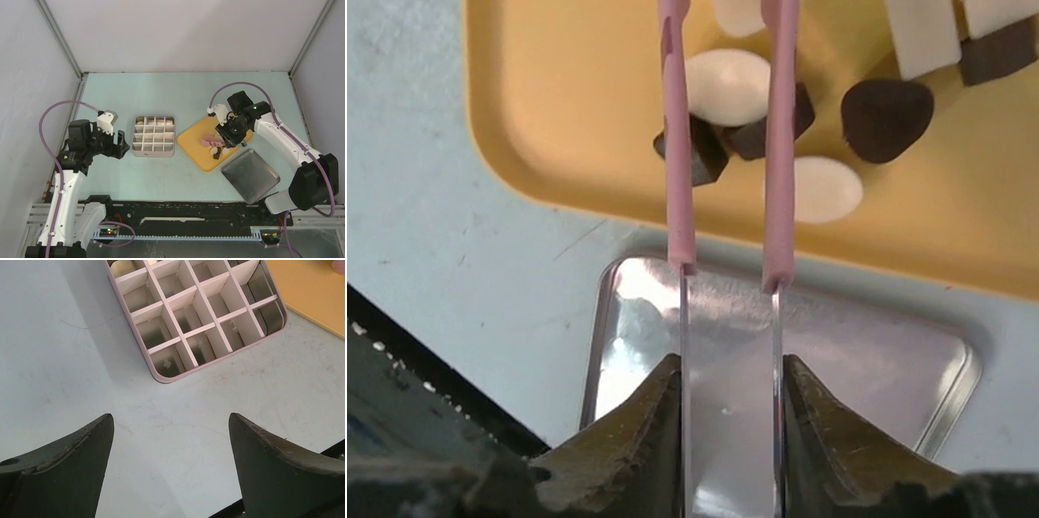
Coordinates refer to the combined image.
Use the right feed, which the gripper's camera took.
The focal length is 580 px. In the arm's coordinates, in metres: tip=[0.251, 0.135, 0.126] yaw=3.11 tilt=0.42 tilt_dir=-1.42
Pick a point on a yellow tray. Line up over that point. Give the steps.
Yellow tray: pixel (1020, 238)
Spot straight below the gripper: (755, 212)
Offset right in the picture: about 0.115 m
Offset up in the picture: about -0.012 m
Picture right, in the arm's axes = (cos(yaw), sin(yaw)) = (cos(3.11), sin(3.11)) = (-1.000, 0.032)
Picture up, in the arm's axes = (-sin(yaw), cos(yaw)) = (-0.032, -1.000)
Move = offset right * picture right + offset up * picture up = 0.115 * (-1.000, 0.032) + (-0.012) * (-0.032, -1.000) = (-0.115, 0.016) m
Goal = tip + move = (0.251, 0.135) + (-0.115, 0.016) = (0.136, 0.151) m
Distance to move = sqrt((-0.115)^2 + 0.016^2) = 0.116 m
Lined up to begin with (within 0.02 m)? 0.116 >= 0.02, so no
